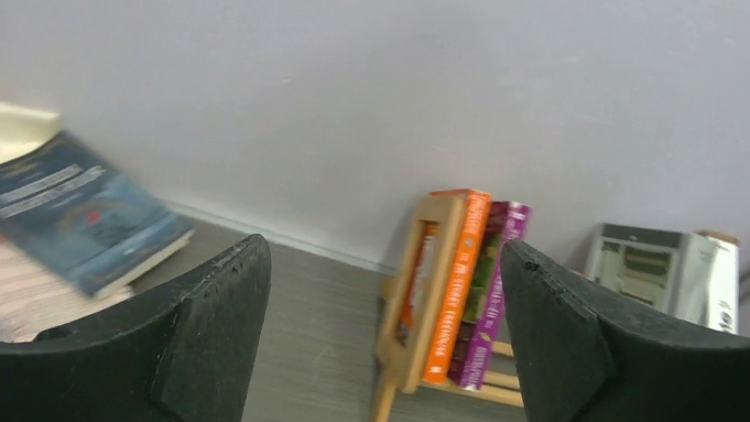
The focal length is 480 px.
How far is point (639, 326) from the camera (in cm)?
8.0
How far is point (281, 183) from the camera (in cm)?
63.5
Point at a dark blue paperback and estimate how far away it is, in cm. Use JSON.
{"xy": [56, 199], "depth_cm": 54.0}
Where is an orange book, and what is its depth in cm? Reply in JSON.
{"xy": [478, 197], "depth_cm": 47.9}
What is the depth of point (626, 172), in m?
0.595
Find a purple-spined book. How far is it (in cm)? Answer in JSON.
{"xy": [510, 213], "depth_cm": 49.2}
